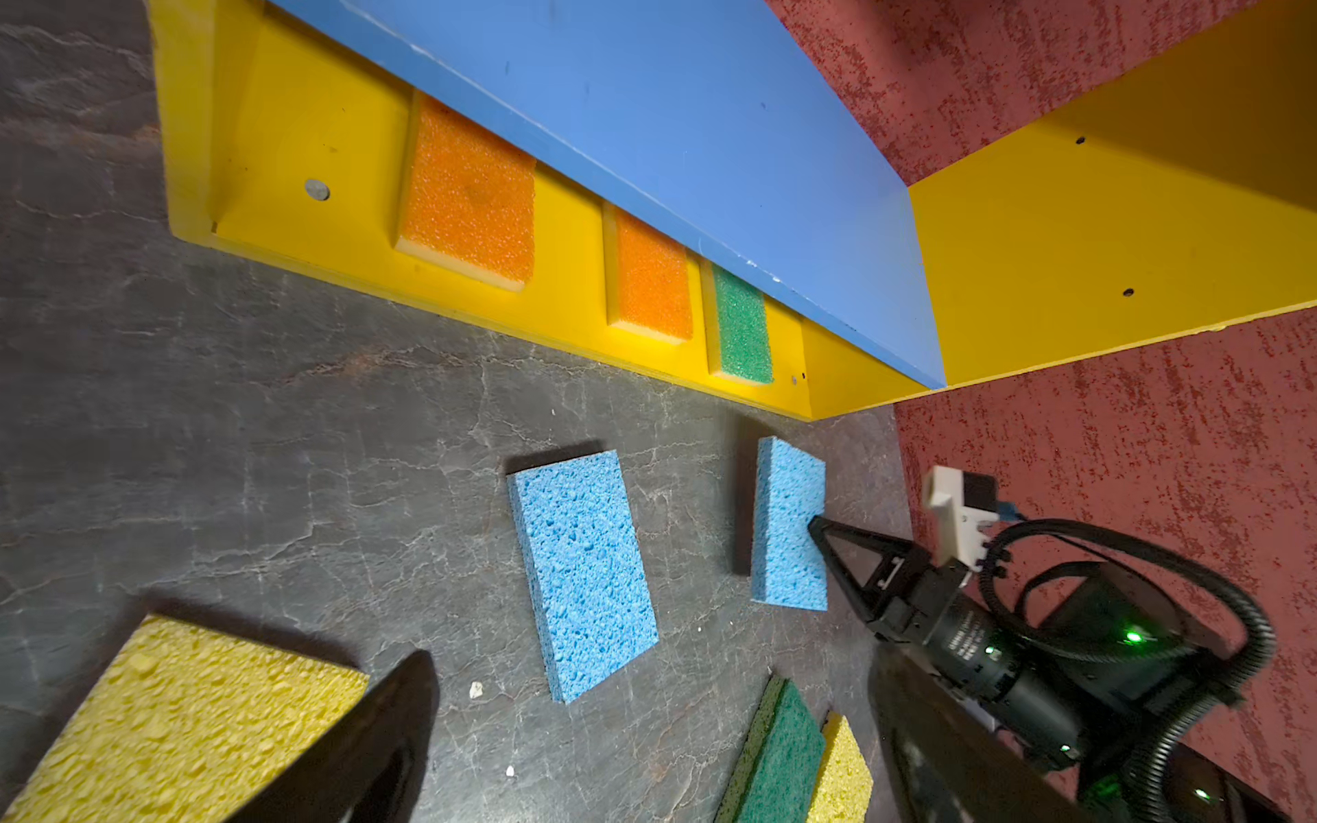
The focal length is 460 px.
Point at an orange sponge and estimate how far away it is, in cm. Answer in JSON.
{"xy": [468, 178], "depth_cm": 25.3}
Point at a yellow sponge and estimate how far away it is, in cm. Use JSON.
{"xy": [203, 710], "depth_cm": 15.9}
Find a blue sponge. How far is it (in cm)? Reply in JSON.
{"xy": [569, 498], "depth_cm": 27.7}
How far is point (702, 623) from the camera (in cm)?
34.9
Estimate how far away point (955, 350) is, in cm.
42.1
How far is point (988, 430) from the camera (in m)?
0.69
